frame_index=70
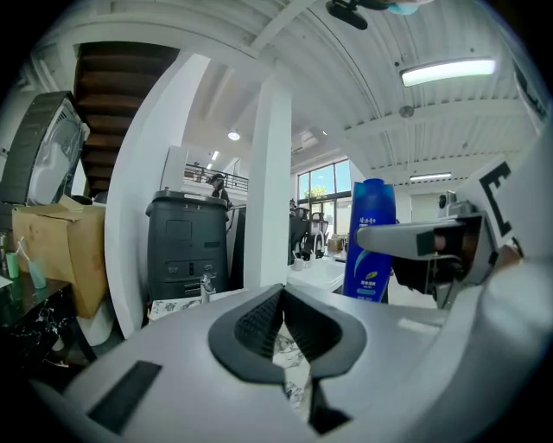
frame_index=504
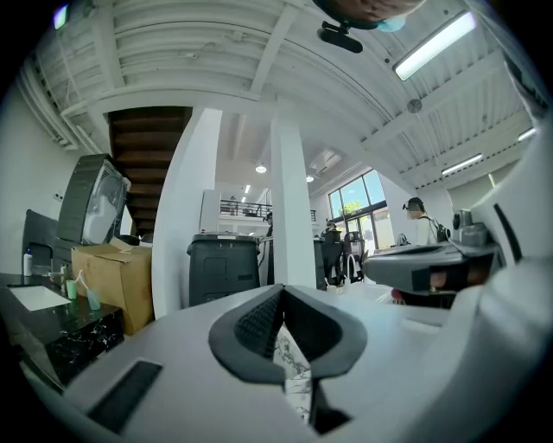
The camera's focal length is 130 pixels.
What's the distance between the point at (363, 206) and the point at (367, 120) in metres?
4.7 m or so.

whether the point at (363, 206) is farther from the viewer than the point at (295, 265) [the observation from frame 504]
Yes.

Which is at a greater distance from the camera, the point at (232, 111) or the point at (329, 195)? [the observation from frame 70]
The point at (329, 195) is deeper.

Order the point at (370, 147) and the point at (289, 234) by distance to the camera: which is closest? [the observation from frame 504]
It's the point at (289, 234).

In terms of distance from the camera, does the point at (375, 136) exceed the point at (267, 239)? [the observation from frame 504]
Yes.

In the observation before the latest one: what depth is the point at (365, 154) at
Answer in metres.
The depth is 2.6 m.

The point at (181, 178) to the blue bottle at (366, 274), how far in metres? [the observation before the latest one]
~2.1 m

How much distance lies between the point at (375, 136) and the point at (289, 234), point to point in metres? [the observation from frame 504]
Straight line: 2.3 m.

